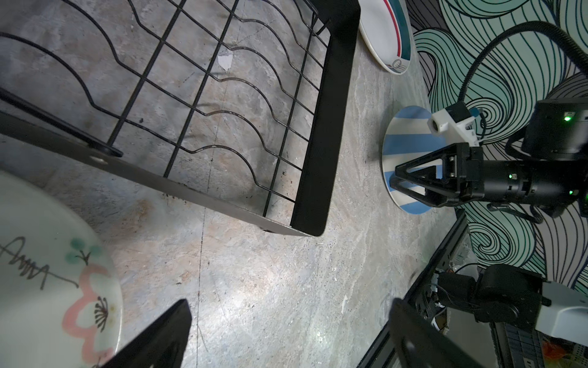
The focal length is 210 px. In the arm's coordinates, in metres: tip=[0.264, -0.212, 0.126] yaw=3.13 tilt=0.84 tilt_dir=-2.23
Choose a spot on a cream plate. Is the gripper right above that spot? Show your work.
Cream plate: pixel (47, 254)
Spot straight below the gripper: (215, 268)
Error right in the image ≈ -0.104 m
Error up in the image ≈ 0.020 m
Image right, in the arm's axes = (cos(yaw), sin(yaw)) = (cos(3.13), sin(3.13)) = (-1.000, 0.012)
Image up, in the arm's axes = (-sin(yaw), cos(yaw)) = (-0.012, -1.000)
Move = error right × image right + error up × image up = -0.104 × (-1.000, 0.012) + 0.020 × (-0.012, -1.000) = (0.104, -0.021) m
Goal = tip + move = (0.264, -0.212) + (0.104, -0.021) = (0.368, -0.233) m
Length of the move = √(0.104² + (-0.021)²) = 0.106 m
Lined up (within 0.02 m)? 0.106 ≥ 0.02, so no
